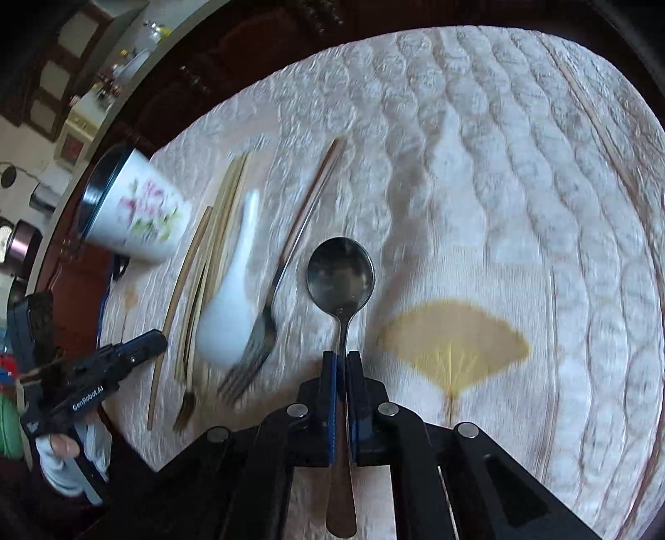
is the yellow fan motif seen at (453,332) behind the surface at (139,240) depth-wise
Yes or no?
no
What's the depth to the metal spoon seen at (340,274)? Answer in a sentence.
It's roughly 136 millimeters from the lens.
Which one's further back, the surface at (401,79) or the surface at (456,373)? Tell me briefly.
The surface at (401,79), by depth.
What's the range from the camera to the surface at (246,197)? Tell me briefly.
Maybe 203 millimeters.
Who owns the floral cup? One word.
Unknown
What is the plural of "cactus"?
The plural of "cactus" is "cacti" or "cactuses".
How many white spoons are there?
There is one white spoon.
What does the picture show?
A black gripper is around a metal spoon above a quilted cloth, with a fork, chopsticks, a white spoon and a floral cup nearby.
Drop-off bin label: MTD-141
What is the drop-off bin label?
The drop-off bin label is MTD-141.
